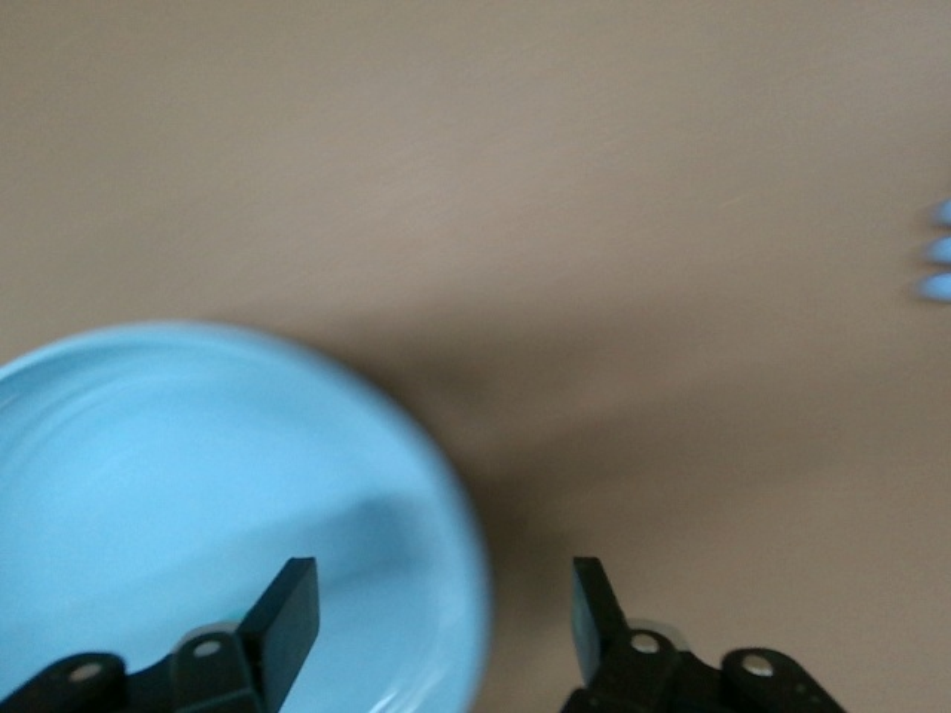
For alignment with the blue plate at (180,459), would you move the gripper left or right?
Left

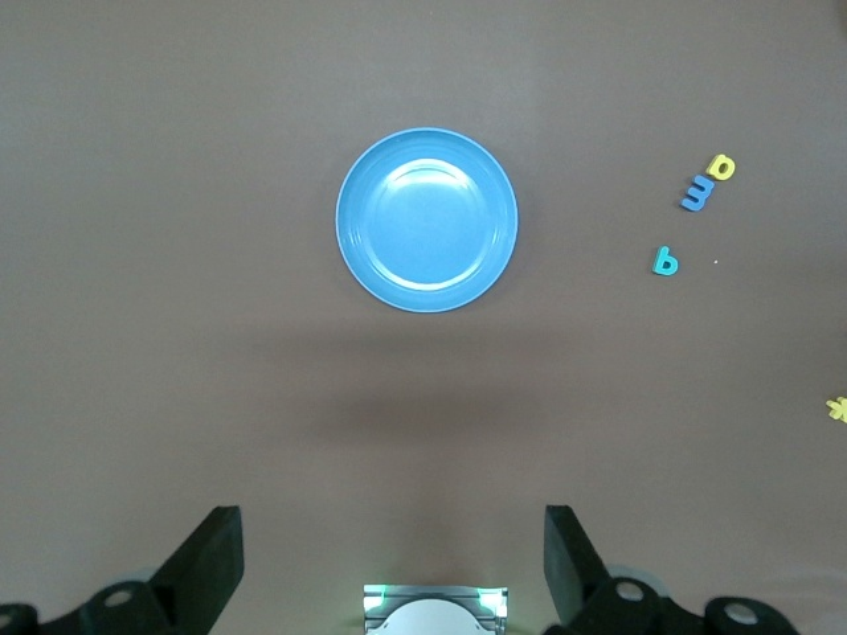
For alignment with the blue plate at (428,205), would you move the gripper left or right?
Right

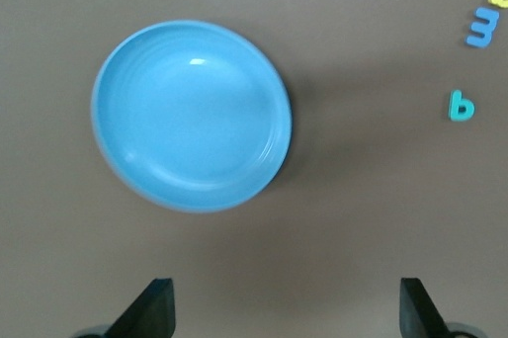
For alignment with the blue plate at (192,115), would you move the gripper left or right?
Left

